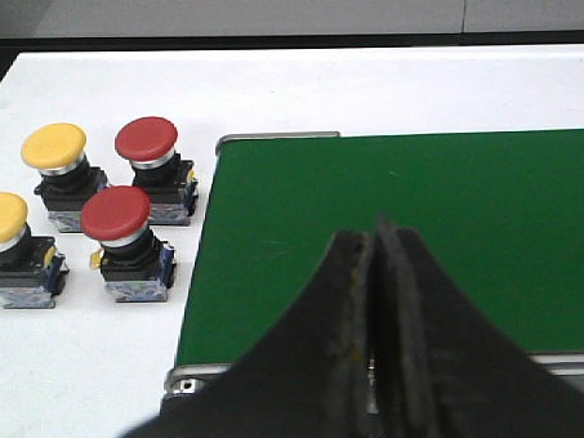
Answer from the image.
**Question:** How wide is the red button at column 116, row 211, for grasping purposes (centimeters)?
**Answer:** That'd be about 3.7 cm.

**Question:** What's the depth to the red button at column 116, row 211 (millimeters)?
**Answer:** It's 356 mm away.

